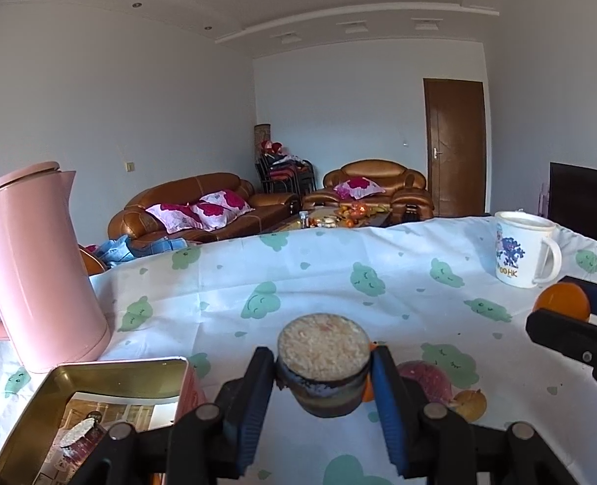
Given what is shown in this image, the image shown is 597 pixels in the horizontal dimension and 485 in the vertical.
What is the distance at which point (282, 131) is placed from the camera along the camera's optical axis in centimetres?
449.0

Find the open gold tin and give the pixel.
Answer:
(60, 414)

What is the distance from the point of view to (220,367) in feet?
0.833

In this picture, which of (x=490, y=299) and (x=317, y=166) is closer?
(x=490, y=299)

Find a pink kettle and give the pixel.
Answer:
[30, 267]

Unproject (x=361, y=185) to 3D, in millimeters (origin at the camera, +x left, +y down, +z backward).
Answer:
(-739, -685, -3486)

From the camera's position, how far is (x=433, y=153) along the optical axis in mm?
3850

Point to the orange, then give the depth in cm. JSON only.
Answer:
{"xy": [561, 301], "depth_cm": 10.7}

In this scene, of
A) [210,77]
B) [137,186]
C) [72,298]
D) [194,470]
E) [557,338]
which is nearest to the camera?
[194,470]

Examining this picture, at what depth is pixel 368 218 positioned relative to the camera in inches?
86.54

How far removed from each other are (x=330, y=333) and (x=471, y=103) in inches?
181.68

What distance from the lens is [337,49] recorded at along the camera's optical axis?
12.671 feet

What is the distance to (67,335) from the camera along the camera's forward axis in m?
0.245

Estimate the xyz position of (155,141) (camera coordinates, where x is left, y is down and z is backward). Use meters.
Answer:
(1.514, -1.096, -2.803)

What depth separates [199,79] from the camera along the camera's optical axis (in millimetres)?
3298

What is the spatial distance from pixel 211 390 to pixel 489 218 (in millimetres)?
536

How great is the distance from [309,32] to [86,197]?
135.25 inches

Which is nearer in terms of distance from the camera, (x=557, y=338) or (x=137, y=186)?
(x=557, y=338)

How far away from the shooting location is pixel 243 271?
1.325ft

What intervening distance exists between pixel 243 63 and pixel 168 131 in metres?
2.023
